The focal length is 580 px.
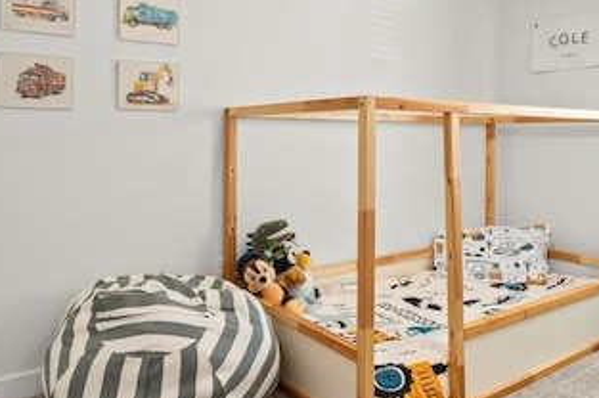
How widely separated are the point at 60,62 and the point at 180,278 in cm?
96

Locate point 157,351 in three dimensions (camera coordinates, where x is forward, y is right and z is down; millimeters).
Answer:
(1935, -444, 475)

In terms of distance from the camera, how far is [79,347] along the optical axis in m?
2.01

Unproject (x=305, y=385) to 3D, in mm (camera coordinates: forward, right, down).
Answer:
(2205, 29, 676)

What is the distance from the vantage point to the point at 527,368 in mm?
2373

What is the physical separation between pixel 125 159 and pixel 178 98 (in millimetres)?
344

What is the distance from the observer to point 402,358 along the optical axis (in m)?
2.17

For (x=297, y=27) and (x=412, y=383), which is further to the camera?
(x=297, y=27)

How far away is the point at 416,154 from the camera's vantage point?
3.37 meters

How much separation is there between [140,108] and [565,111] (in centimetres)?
181

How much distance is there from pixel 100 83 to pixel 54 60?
0.18m

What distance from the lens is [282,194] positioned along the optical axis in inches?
112

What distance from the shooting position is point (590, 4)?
10.4 ft

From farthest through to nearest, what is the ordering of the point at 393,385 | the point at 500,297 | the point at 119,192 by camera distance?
the point at 500,297
the point at 119,192
the point at 393,385

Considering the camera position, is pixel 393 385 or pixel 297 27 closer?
pixel 393 385

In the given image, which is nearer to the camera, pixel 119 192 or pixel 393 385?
pixel 393 385

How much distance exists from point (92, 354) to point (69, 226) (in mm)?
585

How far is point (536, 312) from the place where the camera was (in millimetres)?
2364

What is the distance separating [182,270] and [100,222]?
1.37ft

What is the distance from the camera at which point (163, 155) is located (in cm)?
250

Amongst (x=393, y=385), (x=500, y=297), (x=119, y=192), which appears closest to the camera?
(x=393, y=385)

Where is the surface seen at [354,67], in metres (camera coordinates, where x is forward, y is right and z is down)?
(3.04, 0.30, -0.71)

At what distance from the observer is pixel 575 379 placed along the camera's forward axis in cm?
237
